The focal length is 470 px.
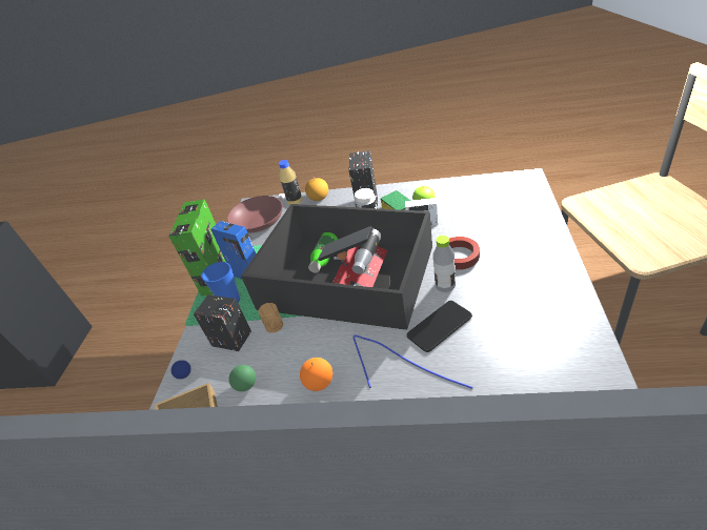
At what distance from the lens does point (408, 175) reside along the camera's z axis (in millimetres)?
2819

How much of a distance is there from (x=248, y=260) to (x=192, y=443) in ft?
3.043

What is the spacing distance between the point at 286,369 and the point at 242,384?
0.104m

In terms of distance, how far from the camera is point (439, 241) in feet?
3.537

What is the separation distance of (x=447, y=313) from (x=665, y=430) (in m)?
0.794

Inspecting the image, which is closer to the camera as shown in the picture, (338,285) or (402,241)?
(338,285)

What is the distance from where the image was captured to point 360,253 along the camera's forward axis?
1176 mm

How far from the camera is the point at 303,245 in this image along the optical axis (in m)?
1.391

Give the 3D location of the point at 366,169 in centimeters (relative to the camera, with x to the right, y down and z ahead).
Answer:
(3.7, -27.1, 134.3)

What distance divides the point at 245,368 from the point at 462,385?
457 mm

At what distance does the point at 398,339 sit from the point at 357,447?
74.2 cm

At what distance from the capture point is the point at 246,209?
155.5 centimetres

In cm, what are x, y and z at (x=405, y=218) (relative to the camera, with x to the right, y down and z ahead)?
(13.7, -12.4, 124.3)

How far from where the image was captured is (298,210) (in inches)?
53.07

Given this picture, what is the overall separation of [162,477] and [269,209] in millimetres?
1212

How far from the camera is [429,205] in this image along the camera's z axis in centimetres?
131.9

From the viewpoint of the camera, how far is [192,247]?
119.0cm

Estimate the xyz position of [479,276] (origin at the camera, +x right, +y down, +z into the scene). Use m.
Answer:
(0.316, 0.027, 1.181)

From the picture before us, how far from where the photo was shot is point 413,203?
1332mm
